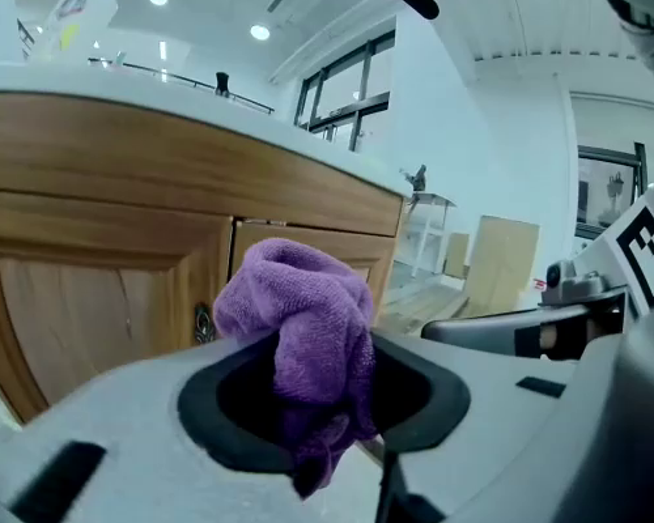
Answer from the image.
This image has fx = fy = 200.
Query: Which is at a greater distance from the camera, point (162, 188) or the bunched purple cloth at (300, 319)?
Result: My answer is point (162, 188).
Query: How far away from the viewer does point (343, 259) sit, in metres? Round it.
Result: That's 0.27 m.
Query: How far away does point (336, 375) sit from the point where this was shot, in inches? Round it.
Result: Its depth is about 3 in.
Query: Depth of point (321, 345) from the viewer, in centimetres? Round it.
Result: Depth: 7 cm.
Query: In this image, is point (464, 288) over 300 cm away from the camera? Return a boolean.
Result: False
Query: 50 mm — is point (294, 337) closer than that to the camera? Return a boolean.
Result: False
